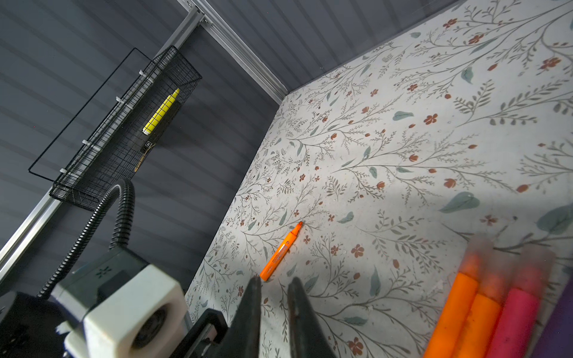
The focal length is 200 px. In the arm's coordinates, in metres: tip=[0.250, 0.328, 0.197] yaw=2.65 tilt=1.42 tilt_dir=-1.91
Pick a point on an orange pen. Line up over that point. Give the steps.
Orange pen: pixel (280, 253)
Where the gripper would land: (273, 289)
Error right in the picture: about -0.152 m, after correcting for the viewing angle (in raw pixels, the point is right of the landing spot)
Error up in the picture: about 0.151 m
Picture right, in the arm's axes = (cos(yaw), sin(yaw)) = (cos(2.65), sin(2.65)) = (-0.882, 0.472)
Picture up, in the arm's axes = (-sin(yaw), cos(yaw)) = (-0.472, -0.882)
Move = error right * picture right + error up * picture up = -0.152 * (-0.882, 0.472) + 0.151 * (-0.472, -0.882) = (0.063, -0.205) m
Target = tip + move = (0.250, 0.328) + (0.063, -0.205) = (0.313, 0.123) m
Distance to move = sqrt(0.063^2 + (-0.205)^2) = 0.214 m
Lined up to begin with (within 0.02 m)? 0.214 >= 0.02, so no
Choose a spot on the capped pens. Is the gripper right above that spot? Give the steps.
Capped pens: pixel (483, 309)
Where the gripper would land: (273, 289)
Error right in the picture: about 0.063 m
Error up in the picture: about 0.017 m, after correcting for the viewing angle (in raw pixels, the point is below the landing spot)
Picture right, in the arm's axes = (cos(yaw), sin(yaw)) = (cos(2.65), sin(2.65)) = (-0.882, 0.472)
Picture up, in the arm's axes = (-sin(yaw), cos(yaw)) = (-0.472, -0.882)
Move = error right * picture right + error up * picture up = 0.063 * (-0.882, 0.472) + 0.017 * (-0.472, -0.882) = (-0.064, 0.015) m
Target = tip + move = (0.250, 0.328) + (-0.064, 0.015) = (0.186, 0.343) m
Distance to move = sqrt((-0.064)^2 + 0.015^2) = 0.066 m
Lined up (within 0.02 m)? 0.066 >= 0.02, so no
